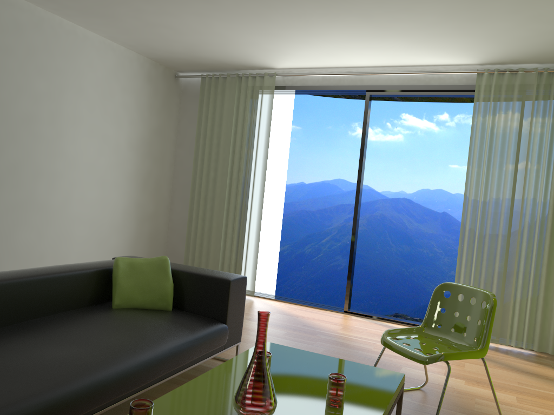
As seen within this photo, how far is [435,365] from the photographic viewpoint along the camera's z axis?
12.3 feet

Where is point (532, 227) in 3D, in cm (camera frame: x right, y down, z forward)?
(233, 19, 439)

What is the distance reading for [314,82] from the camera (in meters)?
5.40

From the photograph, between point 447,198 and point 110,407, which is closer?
point 110,407

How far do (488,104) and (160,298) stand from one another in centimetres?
351

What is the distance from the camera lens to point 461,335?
2.88 meters

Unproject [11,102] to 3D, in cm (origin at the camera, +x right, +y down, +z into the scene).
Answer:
(-223, -88, 403)

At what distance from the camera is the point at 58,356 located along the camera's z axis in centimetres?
216

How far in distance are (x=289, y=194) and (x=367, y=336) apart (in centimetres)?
712

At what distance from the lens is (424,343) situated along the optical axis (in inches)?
112

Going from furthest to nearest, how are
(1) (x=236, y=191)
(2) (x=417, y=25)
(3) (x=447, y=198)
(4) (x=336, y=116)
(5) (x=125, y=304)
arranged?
1. (4) (x=336, y=116)
2. (3) (x=447, y=198)
3. (1) (x=236, y=191)
4. (2) (x=417, y=25)
5. (5) (x=125, y=304)

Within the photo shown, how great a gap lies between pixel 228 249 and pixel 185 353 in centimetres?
302

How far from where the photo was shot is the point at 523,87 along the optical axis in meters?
4.43

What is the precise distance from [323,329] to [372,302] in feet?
23.1

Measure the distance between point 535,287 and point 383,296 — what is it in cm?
690

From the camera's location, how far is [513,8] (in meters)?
3.30

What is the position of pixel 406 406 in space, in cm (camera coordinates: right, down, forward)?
(78, 121, 290)

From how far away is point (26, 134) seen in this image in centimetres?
419

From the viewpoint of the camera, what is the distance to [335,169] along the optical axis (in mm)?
11381

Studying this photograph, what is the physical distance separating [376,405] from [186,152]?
4.60 m

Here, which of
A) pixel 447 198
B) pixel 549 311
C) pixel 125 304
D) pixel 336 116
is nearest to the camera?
pixel 125 304

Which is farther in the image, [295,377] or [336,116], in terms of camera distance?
[336,116]

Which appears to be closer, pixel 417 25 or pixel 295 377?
pixel 295 377
